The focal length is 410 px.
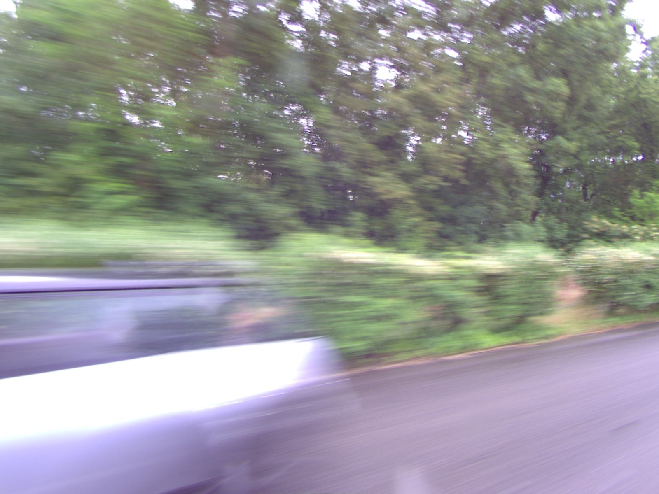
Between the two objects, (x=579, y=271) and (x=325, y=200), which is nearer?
(x=579, y=271)

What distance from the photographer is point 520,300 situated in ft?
24.7

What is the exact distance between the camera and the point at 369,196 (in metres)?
15.7

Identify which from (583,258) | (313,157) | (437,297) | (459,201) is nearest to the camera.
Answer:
(437,297)

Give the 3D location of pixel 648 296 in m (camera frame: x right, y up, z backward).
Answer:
(7.92, -1.18, -10.15)

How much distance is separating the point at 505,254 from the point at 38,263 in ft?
22.7

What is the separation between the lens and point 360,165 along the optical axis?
1664 centimetres

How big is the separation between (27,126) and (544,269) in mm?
11532

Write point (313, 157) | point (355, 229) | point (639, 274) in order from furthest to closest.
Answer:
point (355, 229) → point (313, 157) → point (639, 274)

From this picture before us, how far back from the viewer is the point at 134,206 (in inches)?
406

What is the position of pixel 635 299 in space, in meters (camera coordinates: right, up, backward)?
(7.38, -1.23, -9.86)

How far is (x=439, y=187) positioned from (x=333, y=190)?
5487 millimetres

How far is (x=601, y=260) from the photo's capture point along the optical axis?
8.86 meters

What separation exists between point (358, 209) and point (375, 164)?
1.87m

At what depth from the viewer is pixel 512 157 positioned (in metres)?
15.6

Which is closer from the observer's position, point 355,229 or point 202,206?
point 202,206

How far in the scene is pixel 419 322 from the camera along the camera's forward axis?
6.96 meters

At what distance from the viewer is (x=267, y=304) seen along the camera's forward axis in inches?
131

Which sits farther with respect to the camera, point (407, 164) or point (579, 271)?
point (407, 164)

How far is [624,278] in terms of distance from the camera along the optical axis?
934 centimetres

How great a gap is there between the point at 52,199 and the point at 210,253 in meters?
7.20

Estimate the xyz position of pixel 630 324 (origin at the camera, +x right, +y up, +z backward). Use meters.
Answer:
(7.20, -1.78, -9.77)

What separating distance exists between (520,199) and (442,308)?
58.5ft
